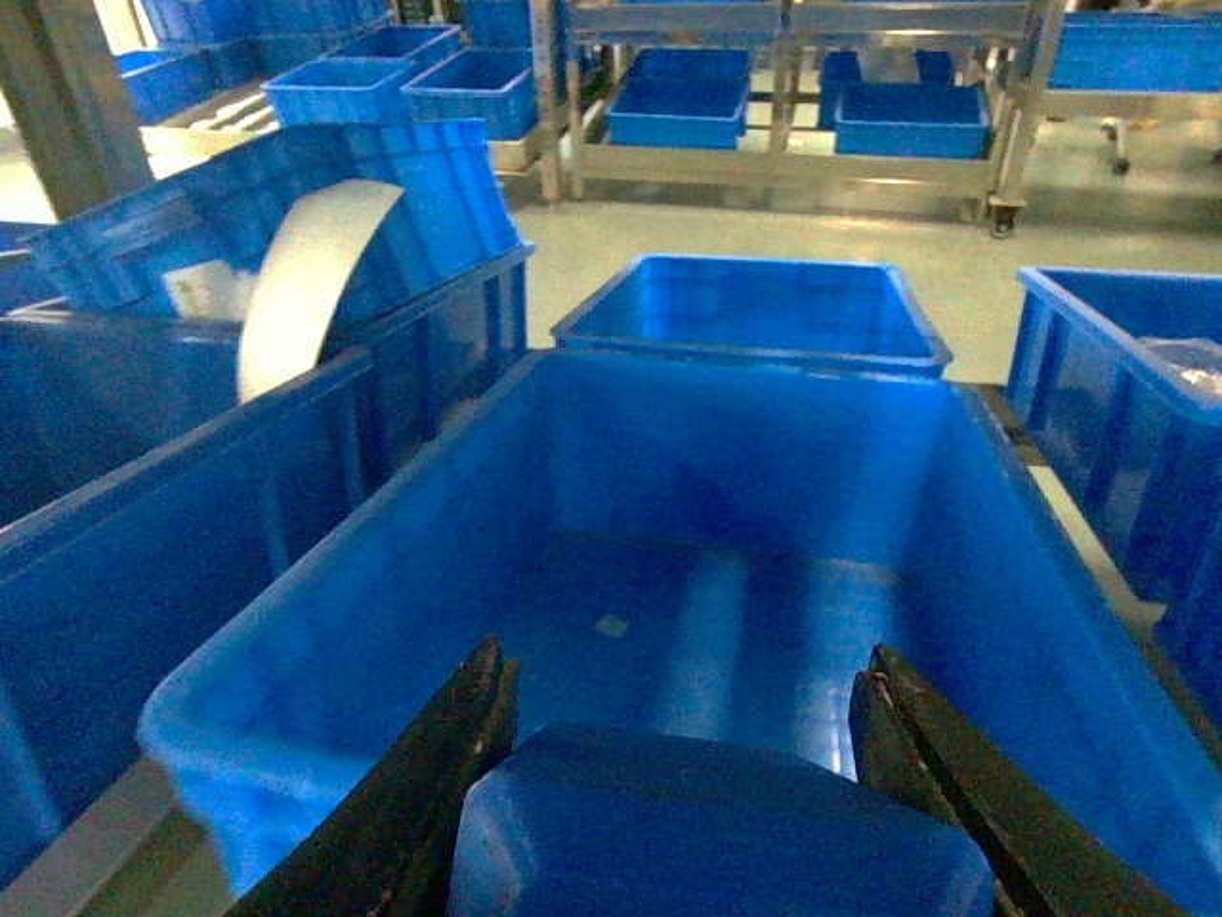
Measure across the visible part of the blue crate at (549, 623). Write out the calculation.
Real size ≈ 32.5 cm
Endpoints: (237, 617), (1125, 635)
Apparent size = √((1125 - 237)² + (635 - 617)²) = 888 px
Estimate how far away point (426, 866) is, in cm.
7.4
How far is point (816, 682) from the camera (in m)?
0.500
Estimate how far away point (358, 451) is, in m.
0.614
